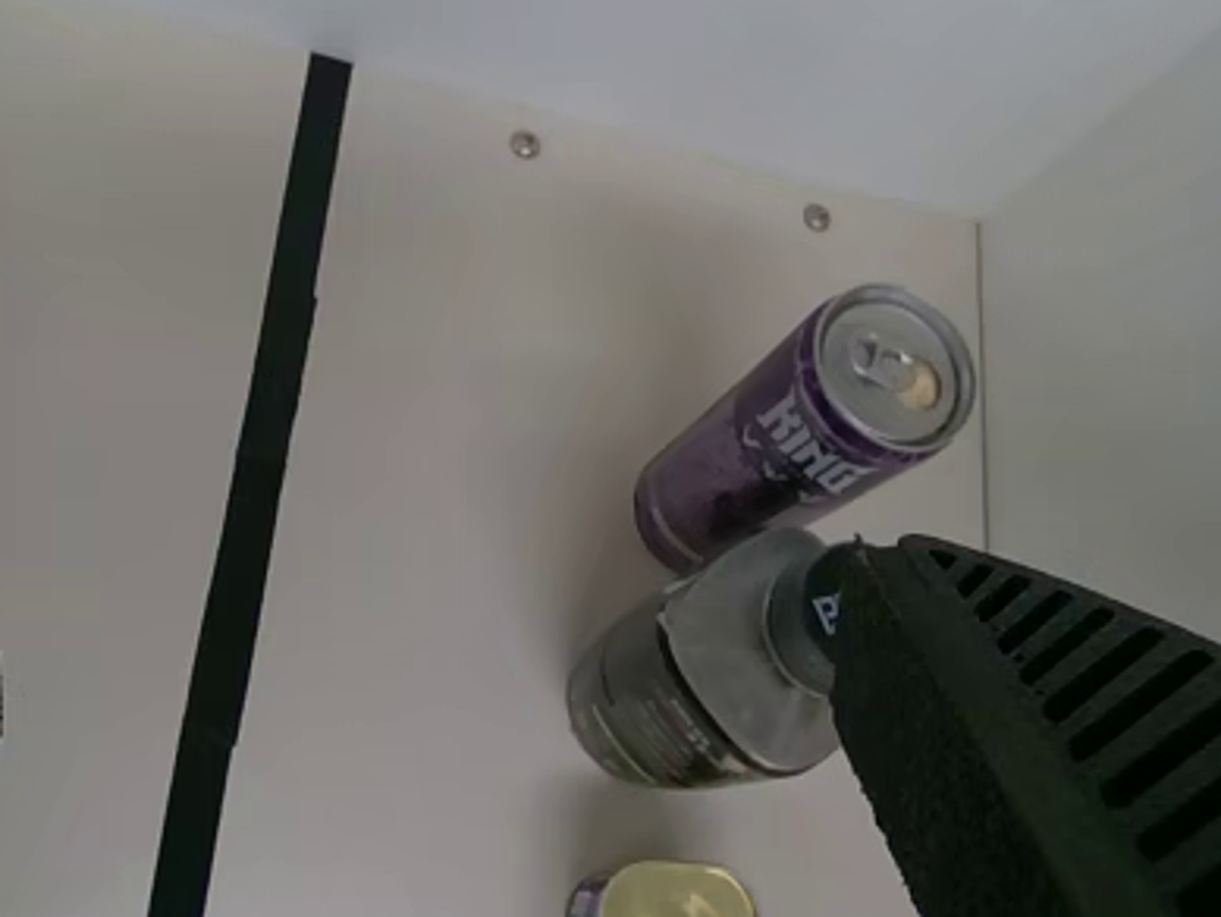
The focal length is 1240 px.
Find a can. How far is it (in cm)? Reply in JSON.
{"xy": [867, 387], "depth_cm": 36.3}
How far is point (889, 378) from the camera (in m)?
0.367
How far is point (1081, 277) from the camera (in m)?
0.514
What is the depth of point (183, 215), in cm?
49.0
